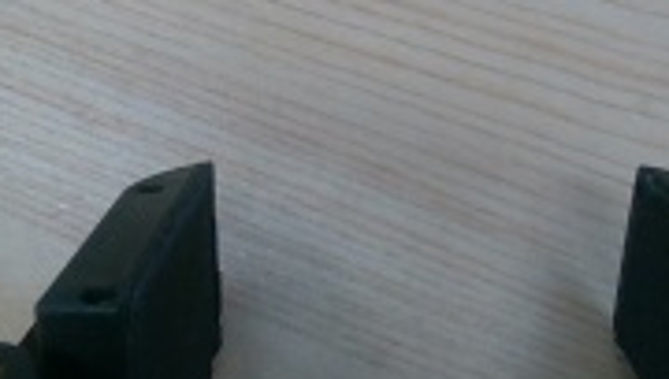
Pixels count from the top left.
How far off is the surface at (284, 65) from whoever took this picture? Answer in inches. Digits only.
5.2
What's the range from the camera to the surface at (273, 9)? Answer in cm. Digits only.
13.7
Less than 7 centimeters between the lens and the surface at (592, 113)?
no
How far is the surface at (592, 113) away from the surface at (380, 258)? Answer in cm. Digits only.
4.3
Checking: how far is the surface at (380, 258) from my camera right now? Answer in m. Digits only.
0.116
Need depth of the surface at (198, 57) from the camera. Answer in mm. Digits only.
132
